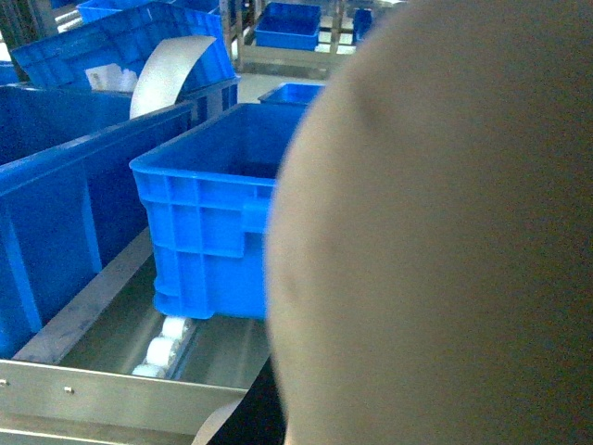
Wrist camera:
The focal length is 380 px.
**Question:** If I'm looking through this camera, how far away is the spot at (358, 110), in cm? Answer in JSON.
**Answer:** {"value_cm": 6.4}

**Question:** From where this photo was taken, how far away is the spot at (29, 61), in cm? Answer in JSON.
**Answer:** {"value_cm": 69.8}

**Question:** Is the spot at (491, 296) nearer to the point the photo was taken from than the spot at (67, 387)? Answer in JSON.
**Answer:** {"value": true}

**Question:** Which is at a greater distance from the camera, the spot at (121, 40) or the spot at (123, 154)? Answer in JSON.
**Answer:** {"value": "spot at (121, 40)"}

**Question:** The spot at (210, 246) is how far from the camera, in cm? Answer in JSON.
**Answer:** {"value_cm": 35.0}

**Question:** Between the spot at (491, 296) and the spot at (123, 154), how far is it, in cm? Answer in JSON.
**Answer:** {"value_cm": 48.8}

